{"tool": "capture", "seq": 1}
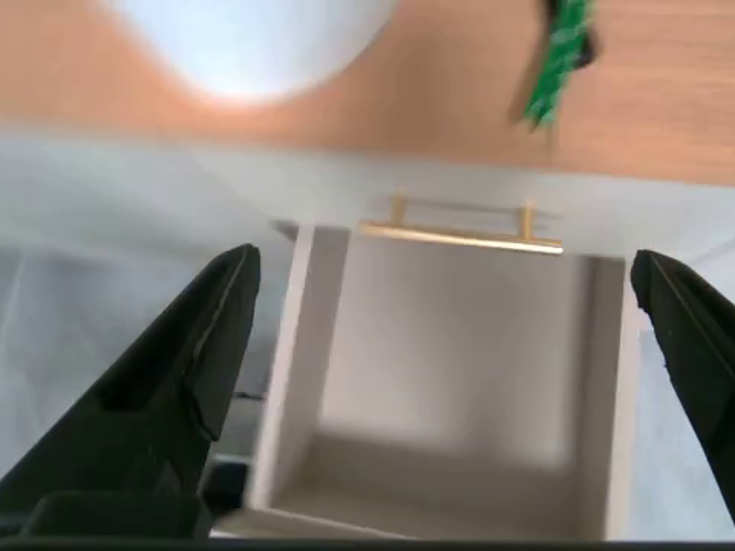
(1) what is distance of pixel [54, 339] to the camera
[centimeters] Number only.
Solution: 116.5
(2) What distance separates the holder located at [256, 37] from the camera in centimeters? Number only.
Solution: 20.7
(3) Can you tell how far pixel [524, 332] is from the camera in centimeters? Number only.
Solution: 61.8
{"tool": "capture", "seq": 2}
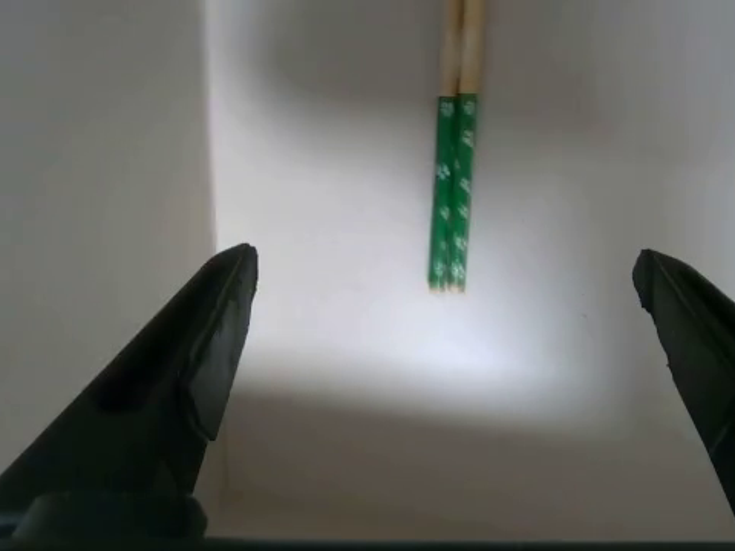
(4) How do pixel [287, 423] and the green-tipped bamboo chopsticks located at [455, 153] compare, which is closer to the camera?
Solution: green-tipped bamboo chopsticks located at [455, 153]
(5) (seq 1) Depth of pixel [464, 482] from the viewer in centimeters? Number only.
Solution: 59.2
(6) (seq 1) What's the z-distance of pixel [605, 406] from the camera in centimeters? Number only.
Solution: 48.5
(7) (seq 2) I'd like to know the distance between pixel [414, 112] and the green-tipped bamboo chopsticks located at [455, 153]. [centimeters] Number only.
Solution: 2.4
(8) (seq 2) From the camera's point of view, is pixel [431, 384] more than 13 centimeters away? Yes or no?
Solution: Yes
